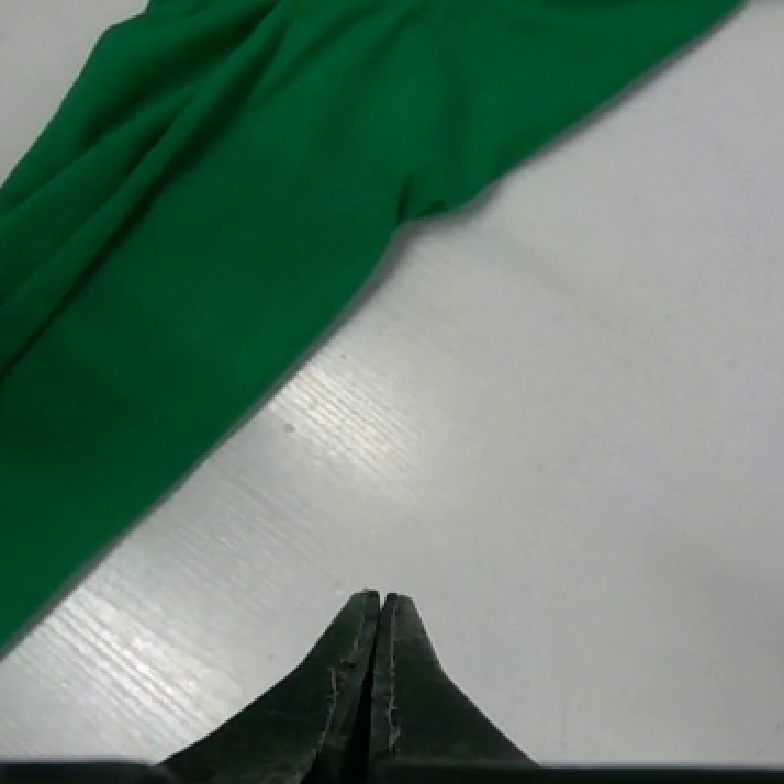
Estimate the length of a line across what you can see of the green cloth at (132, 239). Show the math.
Physical size ≈ 14.7 cm
Endpoints: (42, 136), (267, 392)
Apparent size = √((267 − 42)² + (392 − 136)²) = 341 px
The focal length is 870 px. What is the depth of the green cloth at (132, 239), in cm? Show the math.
Distance from the camera = focal length × physical size / apparent size = 870 × 14.7 / 341 = 37.5 cm
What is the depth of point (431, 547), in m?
0.359
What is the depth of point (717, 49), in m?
0.375
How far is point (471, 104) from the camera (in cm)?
36.5
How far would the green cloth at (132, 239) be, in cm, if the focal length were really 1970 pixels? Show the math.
Distance from the camera = focal length × physical size / apparent size = 1970 × 14.7 / 341 = 84.9 cm
